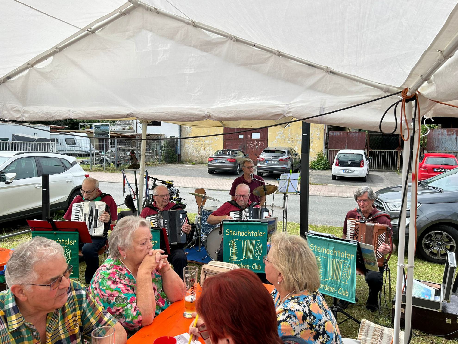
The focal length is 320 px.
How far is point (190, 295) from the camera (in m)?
2.221
